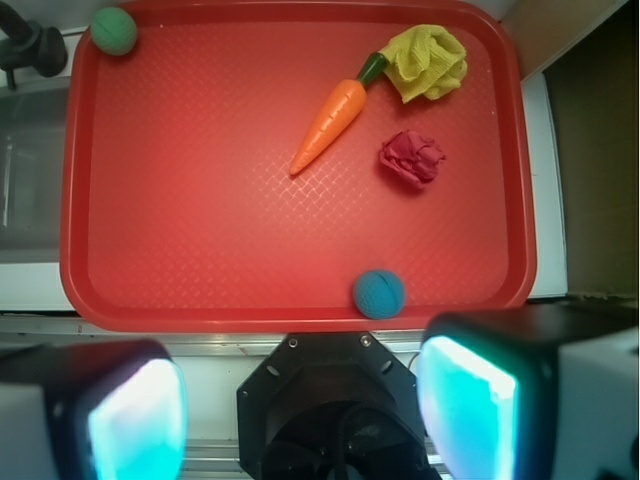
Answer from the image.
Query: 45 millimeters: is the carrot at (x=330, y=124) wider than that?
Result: No.
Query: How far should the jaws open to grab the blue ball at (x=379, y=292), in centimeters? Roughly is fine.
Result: 4 centimeters
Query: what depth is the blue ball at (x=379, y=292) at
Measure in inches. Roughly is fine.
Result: Looks like 10 inches.
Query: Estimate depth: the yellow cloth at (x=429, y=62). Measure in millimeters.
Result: About 261 millimeters from the camera.
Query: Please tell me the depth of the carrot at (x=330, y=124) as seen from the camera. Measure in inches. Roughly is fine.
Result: Maybe 11 inches.
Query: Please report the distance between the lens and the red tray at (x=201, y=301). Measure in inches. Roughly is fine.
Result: Its depth is about 11 inches.
